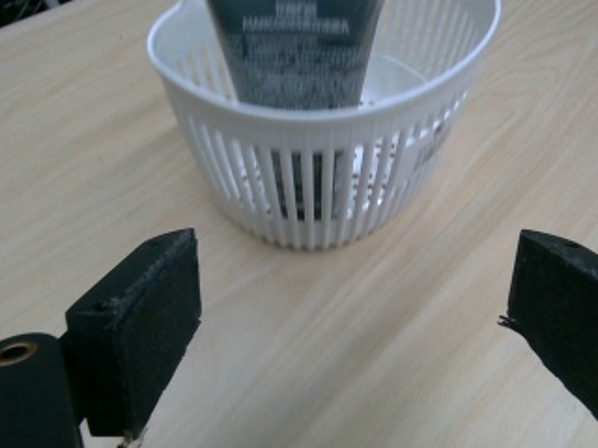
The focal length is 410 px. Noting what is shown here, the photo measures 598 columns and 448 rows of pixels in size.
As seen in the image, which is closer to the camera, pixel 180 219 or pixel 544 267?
pixel 544 267

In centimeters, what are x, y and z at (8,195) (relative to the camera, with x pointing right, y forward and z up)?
(-17.9, 25.8, 1.8)

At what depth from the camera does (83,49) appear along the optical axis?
1.128ft

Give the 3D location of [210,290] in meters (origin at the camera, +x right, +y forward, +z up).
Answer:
(-0.046, 0.215, -0.035)

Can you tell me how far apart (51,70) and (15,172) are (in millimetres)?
109

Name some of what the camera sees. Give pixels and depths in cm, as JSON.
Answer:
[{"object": "dark tube", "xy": [290, 49], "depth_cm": 14.0}]

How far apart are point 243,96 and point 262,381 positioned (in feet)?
0.415

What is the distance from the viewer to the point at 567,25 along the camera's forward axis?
1.118 feet

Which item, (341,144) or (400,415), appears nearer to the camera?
(341,144)

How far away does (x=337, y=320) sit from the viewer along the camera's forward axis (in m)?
0.203

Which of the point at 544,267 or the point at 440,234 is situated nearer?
the point at 544,267

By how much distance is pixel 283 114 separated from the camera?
0.452 feet

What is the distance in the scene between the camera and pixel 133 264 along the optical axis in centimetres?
8.0

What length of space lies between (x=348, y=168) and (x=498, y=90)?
0.660ft

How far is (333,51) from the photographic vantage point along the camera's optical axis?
13.9 centimetres

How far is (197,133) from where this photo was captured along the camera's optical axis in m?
0.170

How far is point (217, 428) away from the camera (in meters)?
0.179

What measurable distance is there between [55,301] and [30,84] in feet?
0.643
